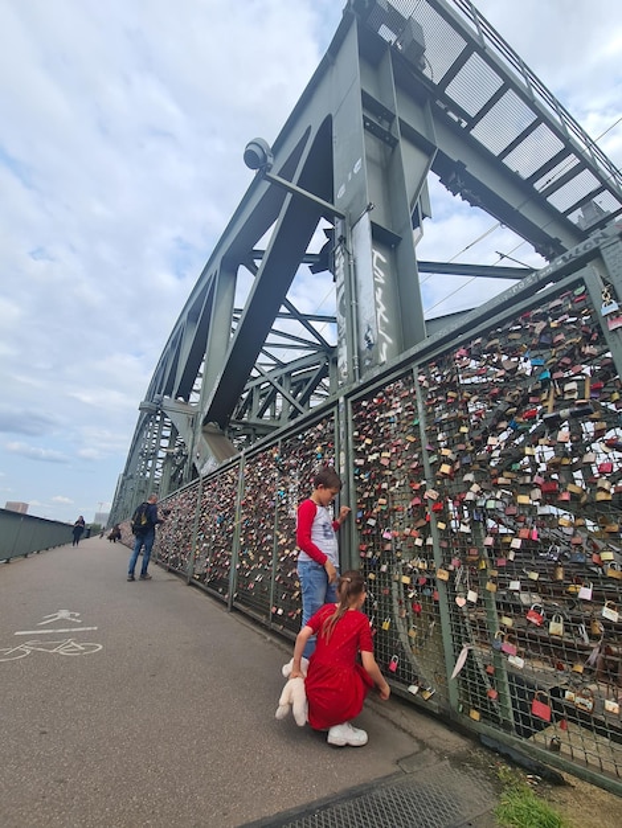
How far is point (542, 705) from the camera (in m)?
1.492
